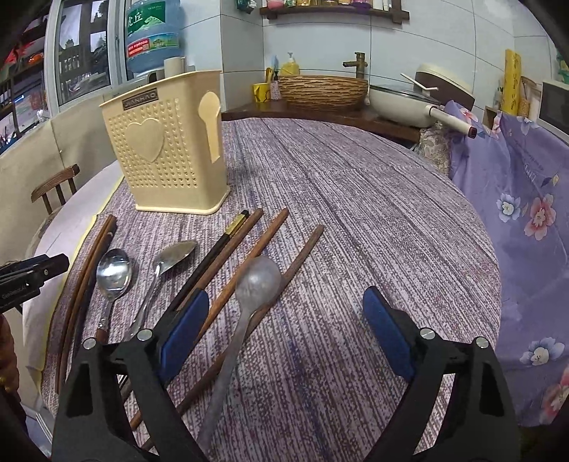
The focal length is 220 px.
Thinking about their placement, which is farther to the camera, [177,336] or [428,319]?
[428,319]

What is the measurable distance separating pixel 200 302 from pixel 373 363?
112 mm

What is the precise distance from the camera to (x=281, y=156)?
1.172 ft

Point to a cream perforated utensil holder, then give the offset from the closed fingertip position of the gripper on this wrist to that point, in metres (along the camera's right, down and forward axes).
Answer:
(167, 149), offset (-0.120, -0.118, 0.059)

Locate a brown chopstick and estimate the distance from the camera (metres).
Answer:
[302,256], 0.182 metres

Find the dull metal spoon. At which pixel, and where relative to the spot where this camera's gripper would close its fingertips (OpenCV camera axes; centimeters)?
[258,280], offset (-2.0, -0.1, 1.8)

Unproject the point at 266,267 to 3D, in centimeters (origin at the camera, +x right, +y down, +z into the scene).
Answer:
(-1.3, 2.7, 15.4)

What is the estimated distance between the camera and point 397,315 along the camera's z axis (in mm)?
80

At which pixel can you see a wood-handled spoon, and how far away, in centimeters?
(113,273), 14.7 centimeters

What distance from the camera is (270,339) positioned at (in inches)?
5.17

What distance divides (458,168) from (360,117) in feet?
1.255

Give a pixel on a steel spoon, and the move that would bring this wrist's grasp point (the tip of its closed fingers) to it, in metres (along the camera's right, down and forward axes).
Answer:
[170,256], offset (-0.100, -0.014, 0.042)

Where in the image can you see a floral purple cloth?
(526,199)

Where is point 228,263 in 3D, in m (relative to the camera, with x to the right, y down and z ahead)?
(-0.049, 0.029, 0.183)

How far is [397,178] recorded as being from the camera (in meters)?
0.302

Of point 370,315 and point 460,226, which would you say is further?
point 460,226

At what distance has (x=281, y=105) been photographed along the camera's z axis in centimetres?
84.5

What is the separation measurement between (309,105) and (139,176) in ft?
2.290

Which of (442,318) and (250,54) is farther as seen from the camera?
(250,54)

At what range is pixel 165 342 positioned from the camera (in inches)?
2.52

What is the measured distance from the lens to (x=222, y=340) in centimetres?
13.0

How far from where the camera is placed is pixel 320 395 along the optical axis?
100mm

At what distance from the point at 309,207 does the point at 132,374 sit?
0.224 m
